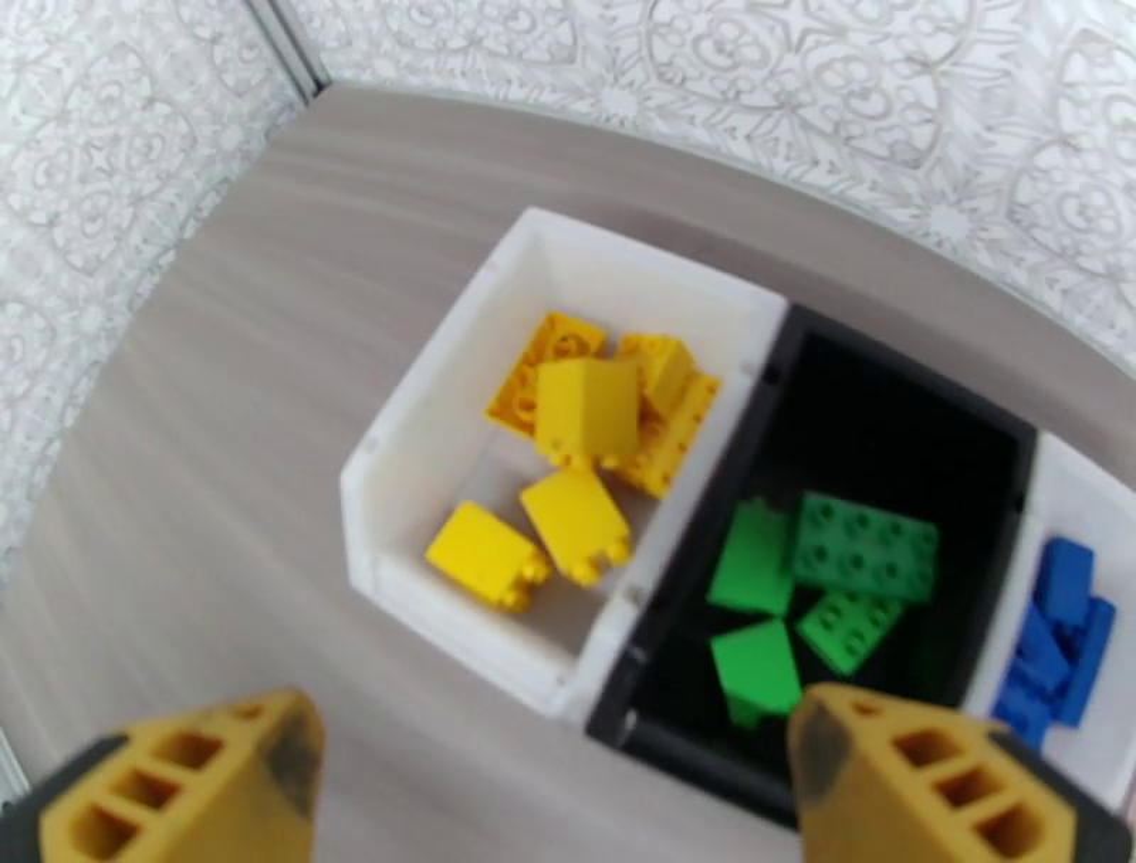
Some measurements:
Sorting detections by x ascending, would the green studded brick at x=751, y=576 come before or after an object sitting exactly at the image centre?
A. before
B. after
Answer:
B
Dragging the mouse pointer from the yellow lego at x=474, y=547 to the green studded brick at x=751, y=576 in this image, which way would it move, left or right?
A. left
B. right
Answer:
B
